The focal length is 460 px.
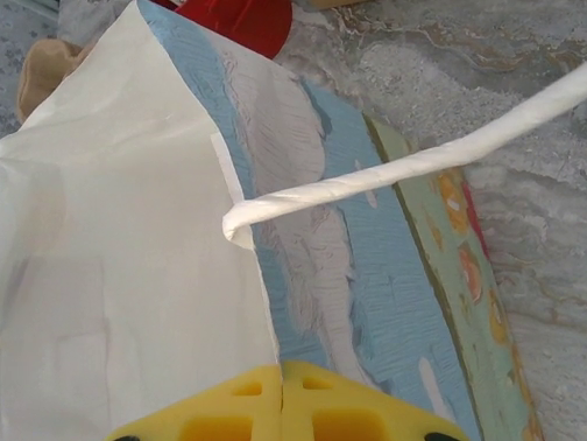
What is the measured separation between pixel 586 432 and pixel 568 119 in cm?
18.8

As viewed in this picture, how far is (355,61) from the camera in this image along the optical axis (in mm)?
391

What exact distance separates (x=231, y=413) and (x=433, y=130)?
0.31m

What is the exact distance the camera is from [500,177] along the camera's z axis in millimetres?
313

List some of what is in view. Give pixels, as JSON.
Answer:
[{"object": "string handle", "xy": [426, 155]}]

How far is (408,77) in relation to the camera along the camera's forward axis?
1.183 feet

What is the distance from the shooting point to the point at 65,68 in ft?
1.64

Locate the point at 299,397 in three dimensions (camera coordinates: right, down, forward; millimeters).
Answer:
(1, 29, 76)

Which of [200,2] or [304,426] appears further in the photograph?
[200,2]

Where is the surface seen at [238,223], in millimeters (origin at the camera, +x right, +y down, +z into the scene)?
(-10, 1, 86)

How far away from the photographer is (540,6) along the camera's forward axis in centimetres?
30.8

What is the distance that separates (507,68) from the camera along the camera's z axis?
0.32 meters

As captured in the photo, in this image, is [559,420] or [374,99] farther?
[374,99]

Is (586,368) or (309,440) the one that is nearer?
(309,440)

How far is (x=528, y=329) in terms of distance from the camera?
11.55 inches

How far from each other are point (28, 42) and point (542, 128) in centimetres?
82.6

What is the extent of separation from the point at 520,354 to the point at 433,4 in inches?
10.33

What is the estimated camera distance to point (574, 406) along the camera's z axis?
275 mm
